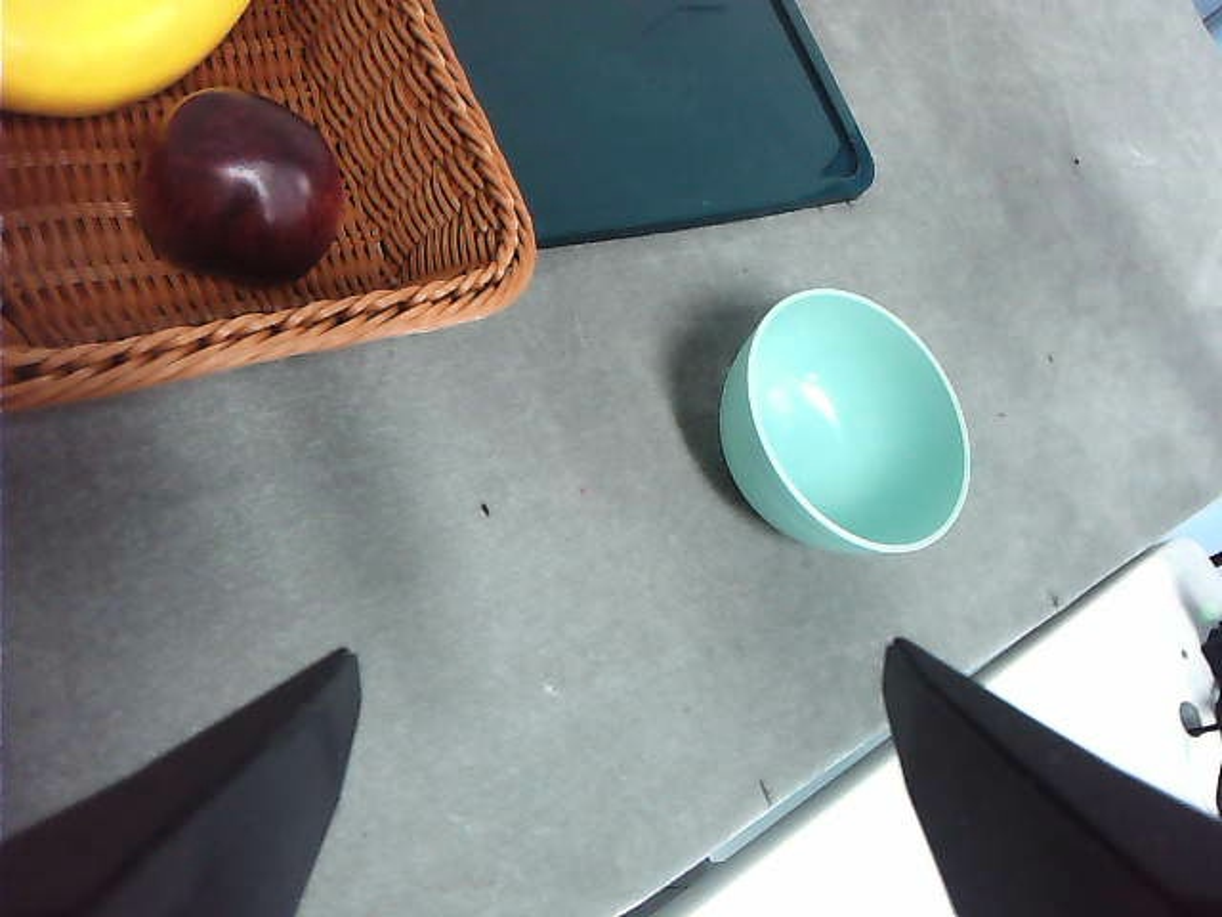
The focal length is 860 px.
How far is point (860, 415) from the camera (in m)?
0.431
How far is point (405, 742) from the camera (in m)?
0.295
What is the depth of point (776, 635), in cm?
38.0
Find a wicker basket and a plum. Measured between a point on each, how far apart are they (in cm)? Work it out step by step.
Wicker basket: at (430, 249), depth ≈ 32.8 cm
Plum: at (241, 186), depth ≈ 26.2 cm
Gap in the image plane ≈ 4.2 cm
Depth gap = 32.8 - 26.2 = 6.6 cm
Straight-line distance = √(gap in the image plane² + depth gap²) = √(4.2² + 6.6²) = 7.8 cm
